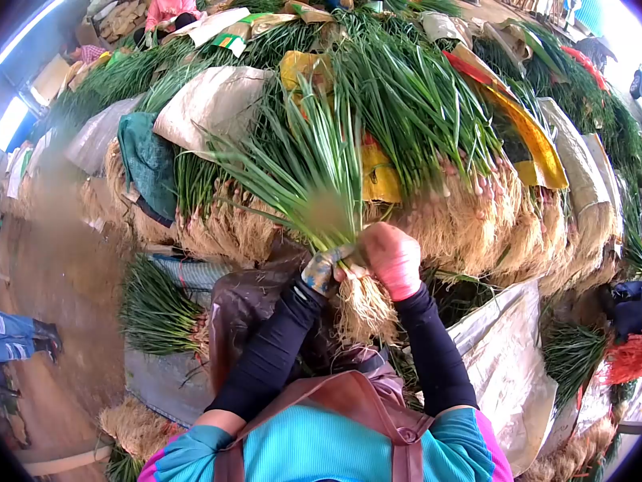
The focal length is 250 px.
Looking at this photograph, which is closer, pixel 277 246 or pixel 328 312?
pixel 328 312

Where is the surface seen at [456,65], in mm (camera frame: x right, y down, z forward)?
(385, -490, 483)

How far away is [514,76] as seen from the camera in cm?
66.3

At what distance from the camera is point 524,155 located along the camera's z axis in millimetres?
397

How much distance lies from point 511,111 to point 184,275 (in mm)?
1158

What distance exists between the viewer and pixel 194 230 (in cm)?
59.6

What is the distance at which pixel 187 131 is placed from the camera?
568mm

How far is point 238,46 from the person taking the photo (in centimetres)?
84.2

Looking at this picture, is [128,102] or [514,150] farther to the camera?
[128,102]

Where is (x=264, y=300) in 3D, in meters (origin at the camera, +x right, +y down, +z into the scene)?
(-0.100, 0.106, 0.424)

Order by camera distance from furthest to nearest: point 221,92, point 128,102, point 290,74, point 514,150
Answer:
point 128,102 → point 221,92 → point 290,74 → point 514,150

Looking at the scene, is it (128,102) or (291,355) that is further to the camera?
(128,102)

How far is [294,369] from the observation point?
0.402 metres

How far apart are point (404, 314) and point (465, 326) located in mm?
383

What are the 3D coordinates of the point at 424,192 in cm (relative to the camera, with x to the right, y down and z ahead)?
(21.1, -9.8, 46.6)

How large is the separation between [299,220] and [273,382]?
0.270 metres

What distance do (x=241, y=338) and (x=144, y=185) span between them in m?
0.548

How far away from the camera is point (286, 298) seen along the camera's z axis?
0.380 meters

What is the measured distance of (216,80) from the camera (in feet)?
2.160

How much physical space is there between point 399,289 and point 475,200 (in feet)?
0.775

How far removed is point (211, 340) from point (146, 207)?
501mm

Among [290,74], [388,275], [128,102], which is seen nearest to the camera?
[388,275]

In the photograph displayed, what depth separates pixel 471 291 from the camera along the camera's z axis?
2.389 ft
